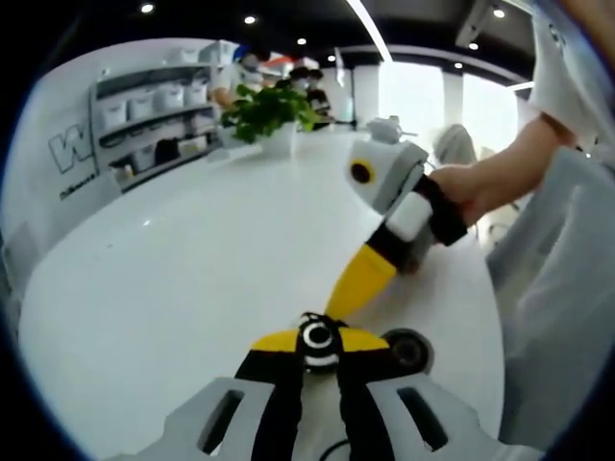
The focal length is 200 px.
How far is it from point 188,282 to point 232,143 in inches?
46.62

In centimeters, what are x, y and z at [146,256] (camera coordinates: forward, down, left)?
(22.6, 3.2, 24.7)

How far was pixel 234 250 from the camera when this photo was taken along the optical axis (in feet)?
0.77

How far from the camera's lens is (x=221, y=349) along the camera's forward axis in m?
0.13

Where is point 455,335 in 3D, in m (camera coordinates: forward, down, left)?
(0.121, 0.081, -0.114)

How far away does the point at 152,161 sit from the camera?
1.53m

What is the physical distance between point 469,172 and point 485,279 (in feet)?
0.39

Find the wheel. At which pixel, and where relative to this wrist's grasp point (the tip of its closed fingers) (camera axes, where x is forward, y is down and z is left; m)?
(317, 338), offset (0.006, 0.009, 0.001)

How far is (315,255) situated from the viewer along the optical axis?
0.724 ft

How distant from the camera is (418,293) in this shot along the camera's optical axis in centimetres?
16.5

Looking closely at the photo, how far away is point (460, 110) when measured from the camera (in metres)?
3.16

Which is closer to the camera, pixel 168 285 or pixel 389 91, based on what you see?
pixel 168 285

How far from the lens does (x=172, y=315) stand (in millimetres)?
149

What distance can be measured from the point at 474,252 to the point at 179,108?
7.892 feet

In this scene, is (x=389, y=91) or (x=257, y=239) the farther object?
(x=389, y=91)

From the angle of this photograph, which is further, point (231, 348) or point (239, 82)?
point (239, 82)

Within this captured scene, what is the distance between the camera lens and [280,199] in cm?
36.1

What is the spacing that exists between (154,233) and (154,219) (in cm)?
8.0
